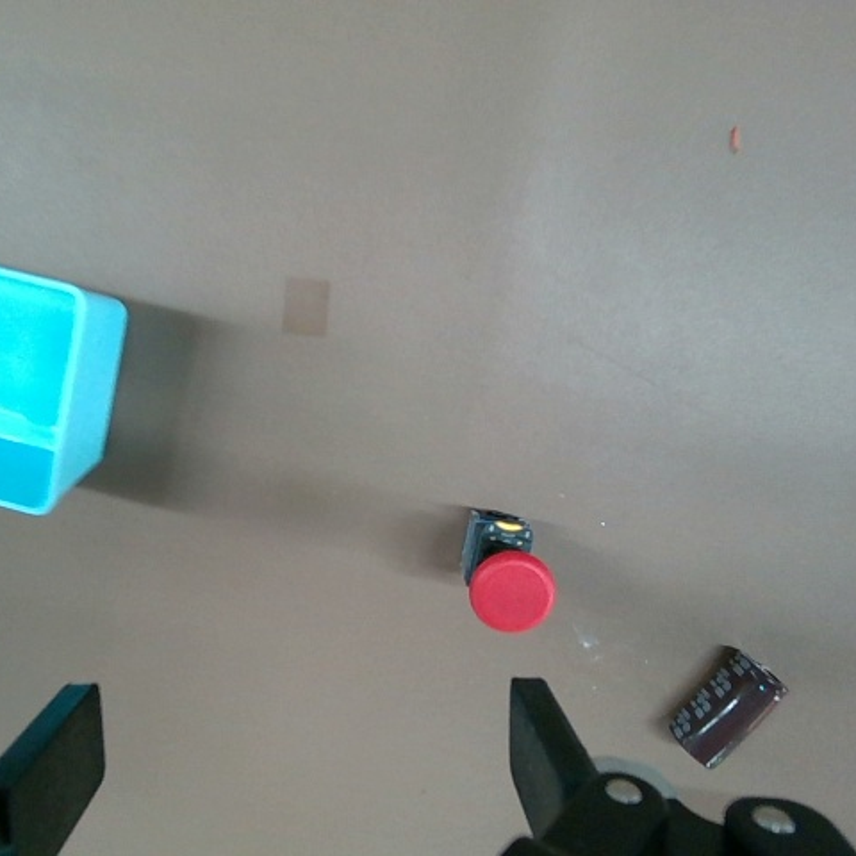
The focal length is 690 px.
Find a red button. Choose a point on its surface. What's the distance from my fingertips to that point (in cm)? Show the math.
Where the fingertips would meet: at (309, 697), depth ≈ 16.4 cm
Red button: at (512, 584), depth ≈ 30.9 cm
Ahead = object depth - fingertip depth = 30.9 - 16.4 = 14.5 cm
Right of the fingertips ≈ 8.2 cm
Down from the fingertips ≈ 0.4 cm
Distance = sqrt(ahead^2 + right^2 + down^2) = sqrt(14.5^2 + 8.2^2 + 0.4^2) = 16.7 cm
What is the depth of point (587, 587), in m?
0.39
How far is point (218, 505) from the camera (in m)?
0.39
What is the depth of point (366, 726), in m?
0.41
